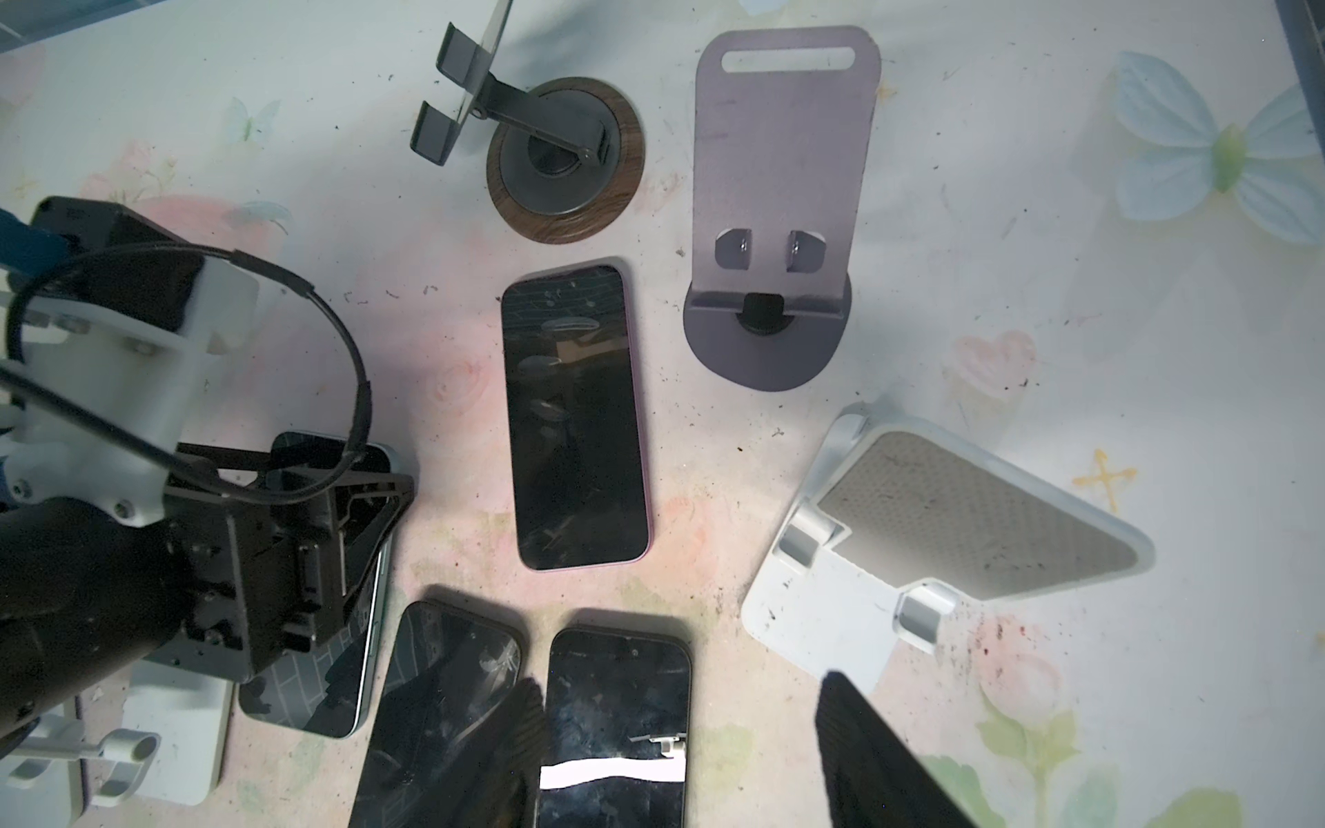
Which direction, right or left, gets the pink-edged phone @ x=574, y=415 over to the teal-edged phone @ x=315, y=688?
=> left
Which vertical direction in the frame gets the teal-edged phone @ x=315, y=688 over to the pink-edged phone @ x=574, y=415?
=> up
Considering the gripper fingers open to 3 centimetres, is the pink-edged phone @ x=574, y=415 too wide to fit between them? Yes or no?
=> yes
